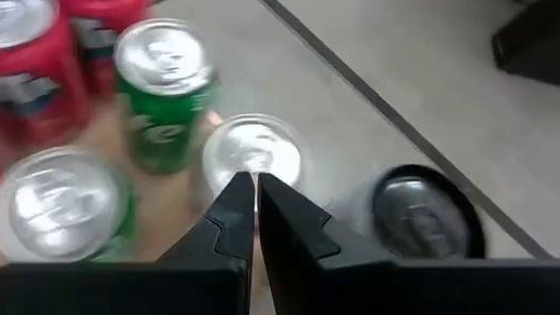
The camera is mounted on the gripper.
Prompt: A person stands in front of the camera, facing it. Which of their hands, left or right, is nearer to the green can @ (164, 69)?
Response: Right

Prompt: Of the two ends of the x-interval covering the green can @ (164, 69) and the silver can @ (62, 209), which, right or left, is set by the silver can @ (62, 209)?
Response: Left

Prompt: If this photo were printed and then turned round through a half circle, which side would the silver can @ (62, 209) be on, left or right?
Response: Right

